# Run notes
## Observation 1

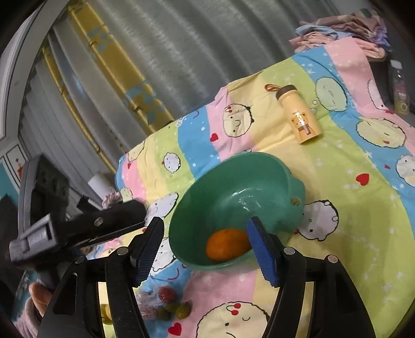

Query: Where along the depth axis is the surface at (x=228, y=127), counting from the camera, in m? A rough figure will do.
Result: About 0.43 meters.
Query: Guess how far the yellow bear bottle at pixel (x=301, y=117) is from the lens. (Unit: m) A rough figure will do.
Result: About 0.29 meters.
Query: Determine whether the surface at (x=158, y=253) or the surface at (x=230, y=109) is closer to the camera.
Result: The surface at (x=158, y=253).
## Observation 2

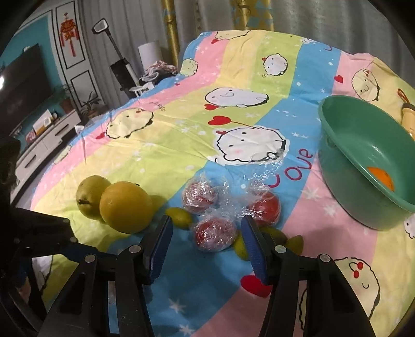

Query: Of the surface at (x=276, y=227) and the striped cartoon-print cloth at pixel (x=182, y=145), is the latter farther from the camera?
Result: Yes.
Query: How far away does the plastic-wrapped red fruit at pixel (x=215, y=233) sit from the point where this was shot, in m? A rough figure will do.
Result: About 0.12 meters.
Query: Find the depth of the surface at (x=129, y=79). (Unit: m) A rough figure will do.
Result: About 1.05 meters.
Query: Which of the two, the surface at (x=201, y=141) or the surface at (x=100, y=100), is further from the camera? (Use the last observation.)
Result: The surface at (x=100, y=100).
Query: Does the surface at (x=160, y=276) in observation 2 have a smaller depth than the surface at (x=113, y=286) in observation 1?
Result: No.
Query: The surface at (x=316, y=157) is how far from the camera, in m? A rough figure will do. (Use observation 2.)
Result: About 0.19 meters.
